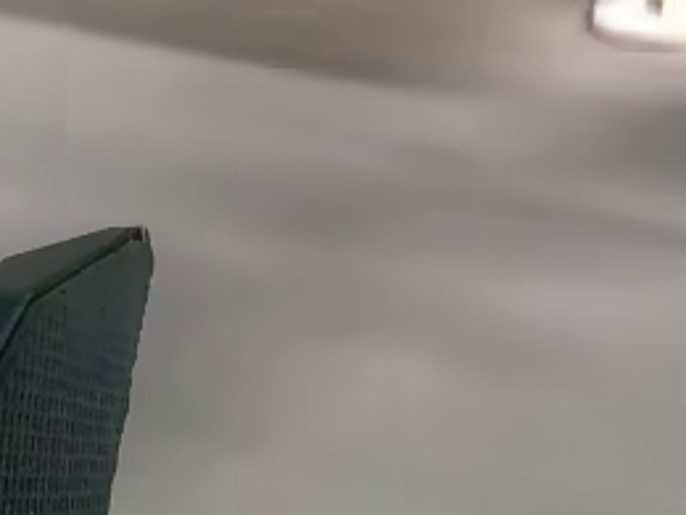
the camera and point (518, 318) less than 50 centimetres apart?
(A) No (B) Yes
(B) Yes
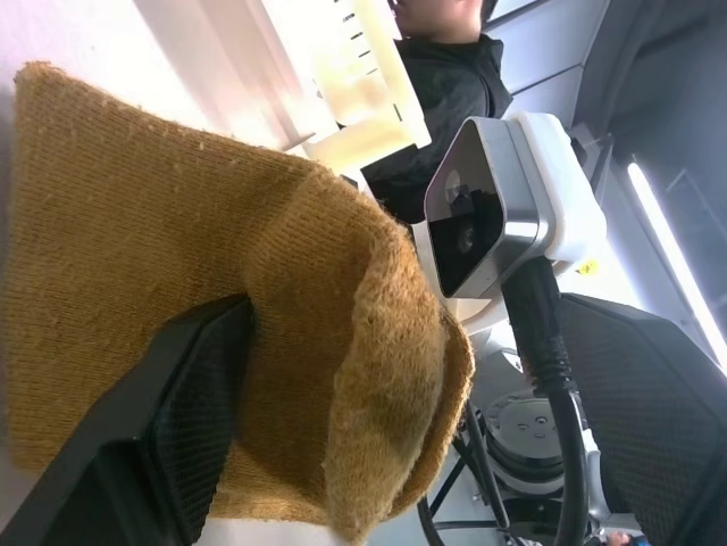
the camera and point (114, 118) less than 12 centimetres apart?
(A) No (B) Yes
(B) Yes
